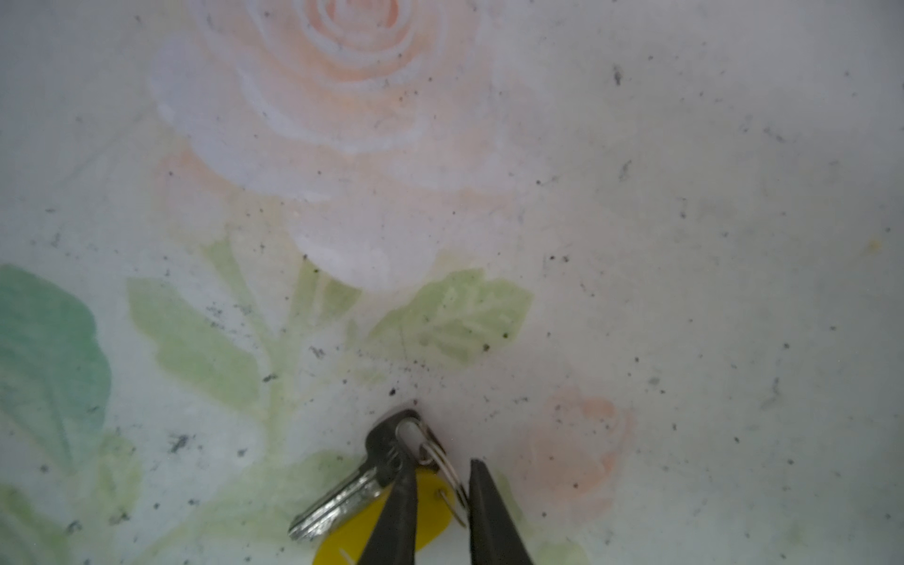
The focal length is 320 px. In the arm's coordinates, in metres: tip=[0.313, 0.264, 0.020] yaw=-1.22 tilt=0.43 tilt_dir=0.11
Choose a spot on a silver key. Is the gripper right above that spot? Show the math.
Silver key: pixel (350, 493)
Where the gripper would land: (436, 463)
Offset right in the picture: about -0.027 m
Offset up in the picture: about -0.008 m
Picture right, in the arm's axes = (cos(yaw), sin(yaw)) = (cos(-1.22), sin(-1.22)) = (0.344, -0.939)
Picture up, in the arm's axes = (-sin(yaw), cos(yaw)) = (0.939, 0.344)
Move = offset right * picture right + offset up * picture up = -0.027 * (0.344, -0.939) + (-0.008) * (0.939, 0.344) = (-0.017, 0.023) m
New position = tip + move = (0.313, 0.264) + (-0.017, 0.023) = (0.296, 0.287) m
Distance to move = sqrt((-0.017)^2 + 0.023^2) = 0.029 m
Lined up (within 0.02 m)? 0.029 >= 0.02, so no
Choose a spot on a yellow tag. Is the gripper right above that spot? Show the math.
Yellow tag: pixel (433, 511)
Where the gripper would land: (436, 463)
Offset right in the picture: about -0.001 m
Offset up in the picture: about -0.015 m
Picture right, in the arm's axes = (cos(yaw), sin(yaw)) = (cos(-1.22), sin(-1.22)) = (0.344, -0.939)
Picture up, in the arm's axes = (-sin(yaw), cos(yaw)) = (0.939, 0.344)
Move = offset right * picture right + offset up * picture up = -0.001 * (0.344, -0.939) + (-0.015) * (0.939, 0.344) = (-0.014, -0.004) m
New position = tip + move = (0.313, 0.264) + (-0.014, -0.004) = (0.299, 0.260) m
Distance to move = sqrt((-0.014)^2 + (-0.004)^2) = 0.015 m
Lined up (within 0.02 m)? 0.015 < 0.02, so yes
